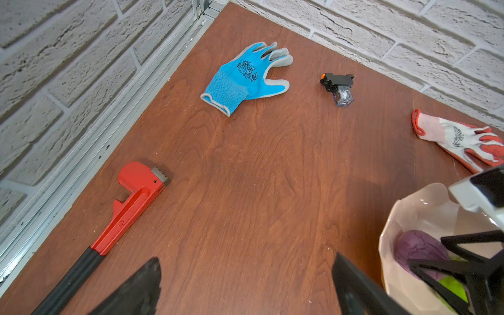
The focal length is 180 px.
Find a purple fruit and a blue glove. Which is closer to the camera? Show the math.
Purple fruit: at (417, 245), depth ≈ 24.9 cm
Blue glove: at (240, 82), depth ≈ 34.7 cm
Comparison: 24.9 < 34.7
Answer: purple fruit
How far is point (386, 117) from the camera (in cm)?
40.8
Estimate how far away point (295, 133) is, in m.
0.344
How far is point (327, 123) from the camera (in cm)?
36.8
